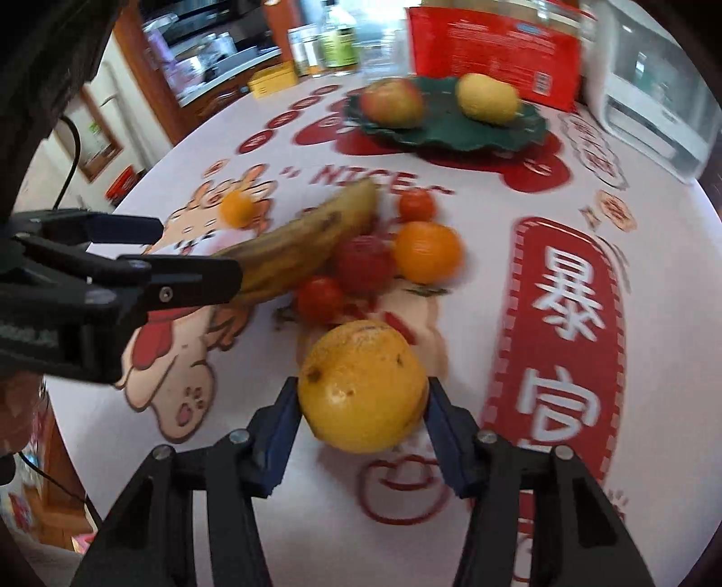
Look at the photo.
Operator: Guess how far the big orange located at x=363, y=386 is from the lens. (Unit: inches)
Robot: Approximately 3.5 inches
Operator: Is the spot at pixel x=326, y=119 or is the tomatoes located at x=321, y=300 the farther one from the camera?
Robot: The spot at pixel x=326, y=119
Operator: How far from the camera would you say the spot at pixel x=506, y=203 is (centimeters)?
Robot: Approximately 18.3 centimeters
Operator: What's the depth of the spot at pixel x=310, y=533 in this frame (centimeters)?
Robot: Approximately 10.5 centimeters
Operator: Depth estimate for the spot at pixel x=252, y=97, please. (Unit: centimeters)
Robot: Approximately 46.1 centimeters
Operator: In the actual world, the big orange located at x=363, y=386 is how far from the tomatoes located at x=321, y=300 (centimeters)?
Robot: Approximately 6.7 centimeters
